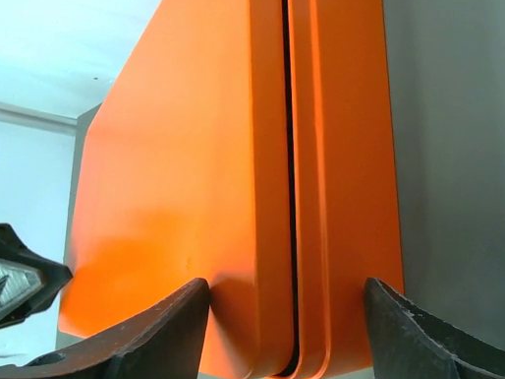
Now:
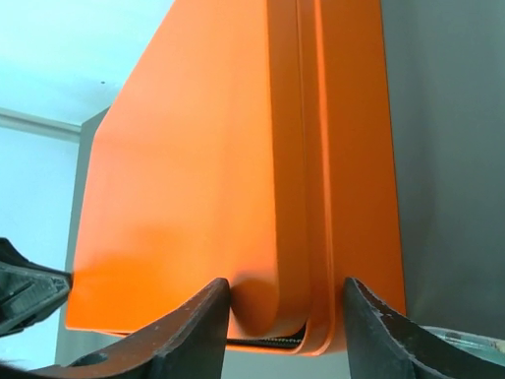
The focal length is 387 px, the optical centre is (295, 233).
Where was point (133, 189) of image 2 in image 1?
[122, 200]
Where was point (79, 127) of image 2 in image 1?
[75, 120]
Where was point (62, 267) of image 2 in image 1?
[60, 258]
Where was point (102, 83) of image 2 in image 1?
[95, 79]
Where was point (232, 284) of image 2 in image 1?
moved
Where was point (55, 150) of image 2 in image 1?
[52, 143]
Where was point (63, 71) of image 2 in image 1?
[55, 66]
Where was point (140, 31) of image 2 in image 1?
[132, 28]
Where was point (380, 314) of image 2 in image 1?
on the gripper
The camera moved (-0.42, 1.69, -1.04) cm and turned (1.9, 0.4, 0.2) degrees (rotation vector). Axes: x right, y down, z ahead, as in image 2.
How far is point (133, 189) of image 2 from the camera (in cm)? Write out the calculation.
Match in image 1: (122, 200)
Lens distortion: small
Corrected for the turn = (122, 200) rotated by (-1.9, -0.4, -0.2) degrees = (119, 213)
Disparity in y = 213 - 189 = 24 px
Pixels from centre = 213 - 233 = -20 px
Depth = (focal length × move down - pixels from centre × move ahead) / disparity = (387 × 1.69 - (-20) × (-1.04)) / 24 = (654.03 - 20.8) / 24 = 633.23 / 24 = 26.4 cm
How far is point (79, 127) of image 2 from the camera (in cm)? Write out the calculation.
Match in image 1: (75, 120)
Lens distortion: small
Corrected for the turn = (75, 120) rotated by (-1.9, -0.4, -0.2) degrees = (73, 134)
Disparity in y = 134 - 127 = 7 px, too small to triangulate
Depth by eye ≈ 76.3 cm
